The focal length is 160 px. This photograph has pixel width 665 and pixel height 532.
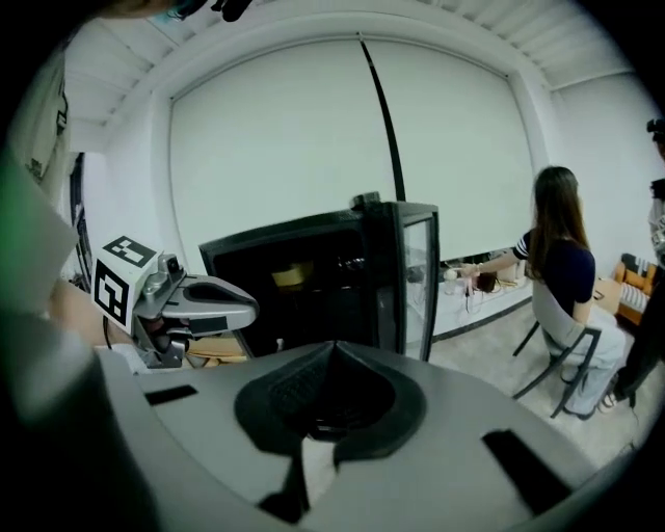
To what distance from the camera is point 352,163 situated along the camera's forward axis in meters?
0.932

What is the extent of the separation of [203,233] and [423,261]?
4.843 ft

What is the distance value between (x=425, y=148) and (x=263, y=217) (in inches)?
49.35

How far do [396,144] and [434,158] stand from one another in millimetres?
305

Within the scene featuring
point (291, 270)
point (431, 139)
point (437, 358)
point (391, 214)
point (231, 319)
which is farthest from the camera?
point (437, 358)

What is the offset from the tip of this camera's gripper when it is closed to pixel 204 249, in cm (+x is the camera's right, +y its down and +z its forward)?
(-28.9, -9.0, 18.7)

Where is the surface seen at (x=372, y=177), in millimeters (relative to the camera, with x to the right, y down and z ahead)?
(249, -600, 961)

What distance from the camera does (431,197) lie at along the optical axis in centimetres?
97.1

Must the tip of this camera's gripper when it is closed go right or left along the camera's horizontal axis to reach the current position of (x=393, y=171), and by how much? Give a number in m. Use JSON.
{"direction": "right", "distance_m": 0.404}

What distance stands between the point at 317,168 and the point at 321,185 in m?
0.116

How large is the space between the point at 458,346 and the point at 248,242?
60.70 inches

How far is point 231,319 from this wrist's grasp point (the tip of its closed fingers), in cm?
10.6

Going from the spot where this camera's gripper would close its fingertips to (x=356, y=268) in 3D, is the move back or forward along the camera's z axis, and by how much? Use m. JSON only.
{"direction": "forward", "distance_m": 0.209}

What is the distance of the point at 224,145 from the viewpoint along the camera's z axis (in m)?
0.841

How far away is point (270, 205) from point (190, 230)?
0.765m

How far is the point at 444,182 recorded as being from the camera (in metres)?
0.934

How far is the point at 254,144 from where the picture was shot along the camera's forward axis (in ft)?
2.817

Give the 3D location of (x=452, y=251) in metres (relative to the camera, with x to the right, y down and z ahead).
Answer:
(0.935, -0.114, 1.084)

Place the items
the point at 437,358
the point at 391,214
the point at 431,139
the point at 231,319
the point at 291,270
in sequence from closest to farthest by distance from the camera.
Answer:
the point at 231,319
the point at 391,214
the point at 291,270
the point at 431,139
the point at 437,358

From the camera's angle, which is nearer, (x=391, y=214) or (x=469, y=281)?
(x=391, y=214)

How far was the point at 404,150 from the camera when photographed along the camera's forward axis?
34.52 inches

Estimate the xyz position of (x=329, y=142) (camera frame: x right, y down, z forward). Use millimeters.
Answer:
(-37, -817, 884)

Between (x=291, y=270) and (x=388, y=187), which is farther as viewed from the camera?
(x=388, y=187)

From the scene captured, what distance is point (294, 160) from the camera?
0.911 m

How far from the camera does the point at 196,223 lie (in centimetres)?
100.3

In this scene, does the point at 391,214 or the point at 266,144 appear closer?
the point at 391,214

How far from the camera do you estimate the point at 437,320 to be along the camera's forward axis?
3.387 ft
